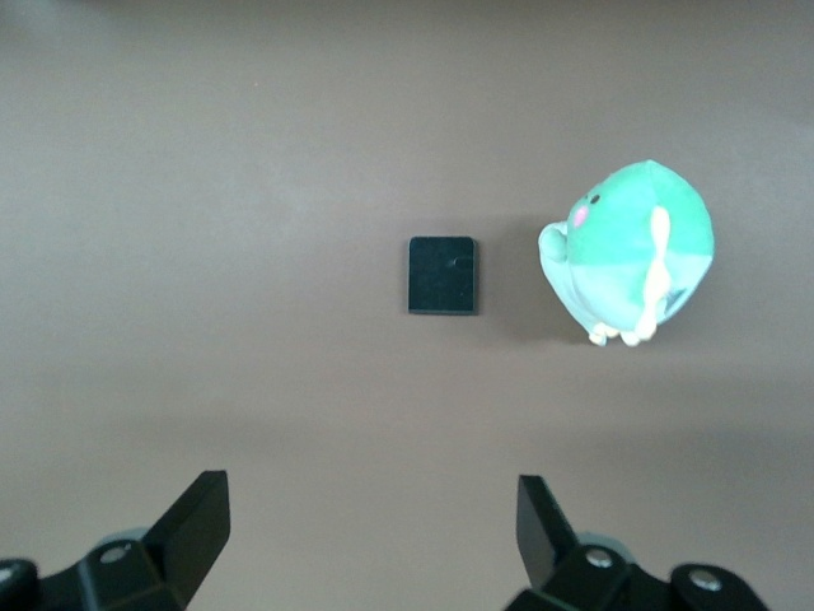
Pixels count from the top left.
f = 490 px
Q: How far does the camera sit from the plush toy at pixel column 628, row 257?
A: 34.6 centimeters
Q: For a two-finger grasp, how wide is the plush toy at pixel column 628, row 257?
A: 10.7 centimeters
